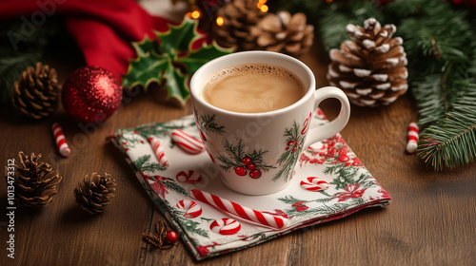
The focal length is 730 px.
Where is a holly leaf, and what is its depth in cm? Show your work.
Position in the image: (171, 59)
Endpoints: (123, 83), (214, 42)
Size in the image = √((214 - 123)² + (83 - 42)²) = 100 px
Physical size ≈ 8.7 cm
Distance = focal length · physical size / size in the image = 730 · 8.7 / 100 = 63.5 cm
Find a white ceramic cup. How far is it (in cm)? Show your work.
Position in the image: (263, 133)
Endpoints: (208, 150), (343, 93)
Size in the image = √((343 - 208)² + (150 - 93)²) = 147 px
Physical size ≈ 10.0 cm
Distance = focal length · physical size / size in the image = 730 · 10.0 / 147 = 49.7 cm
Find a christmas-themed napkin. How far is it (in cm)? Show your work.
Position in the image: (224, 229)
Endpoints: (138, 178), (389, 200)
Size in the image = √((389 - 138)² + (200 - 178)²) = 252 px
Physical size ≈ 18.1 cm
Distance = focal length · physical size / size in the image = 730 · 18.1 / 252 = 52.4 cm
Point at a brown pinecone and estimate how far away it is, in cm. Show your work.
Position in the image: (369, 65)
Endpoints: (369, 18), (370, 105)
Size in the image = √((370 - 369)² + (105 - 18)²) = 87 px
Physical size ≈ 7.2 cm
Distance = focal length · physical size / size in the image = 730 · 7.2 / 87 = 60.4 cm
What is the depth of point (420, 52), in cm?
64.3
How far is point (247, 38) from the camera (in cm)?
67.7
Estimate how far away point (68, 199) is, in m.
0.540
